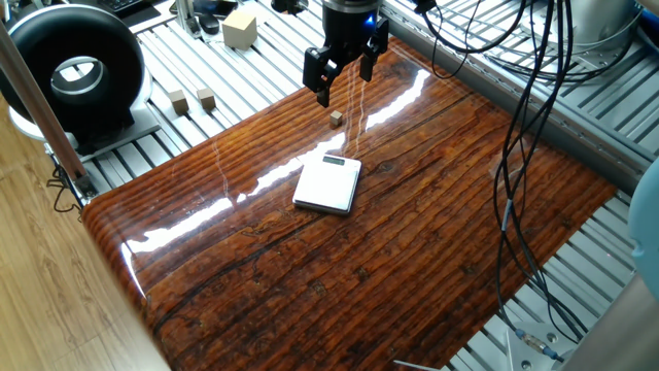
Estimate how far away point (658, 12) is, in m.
0.357
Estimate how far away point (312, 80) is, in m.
0.661
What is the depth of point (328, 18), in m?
0.619
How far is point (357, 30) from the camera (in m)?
0.618
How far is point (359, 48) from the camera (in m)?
0.684
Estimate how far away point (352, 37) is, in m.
0.625
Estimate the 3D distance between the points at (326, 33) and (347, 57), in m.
0.045
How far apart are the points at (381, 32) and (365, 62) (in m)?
0.059
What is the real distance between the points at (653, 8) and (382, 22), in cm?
38.0
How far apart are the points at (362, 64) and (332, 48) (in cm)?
11.2
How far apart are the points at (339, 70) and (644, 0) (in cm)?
38.5
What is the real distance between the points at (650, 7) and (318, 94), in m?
0.427
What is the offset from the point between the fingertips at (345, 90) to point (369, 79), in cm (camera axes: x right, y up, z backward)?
3.8, 1.8, -1.1
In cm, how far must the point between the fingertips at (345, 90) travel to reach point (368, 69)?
4.8
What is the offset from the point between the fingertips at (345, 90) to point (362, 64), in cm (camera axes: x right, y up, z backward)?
2.7, 4.1, -0.2
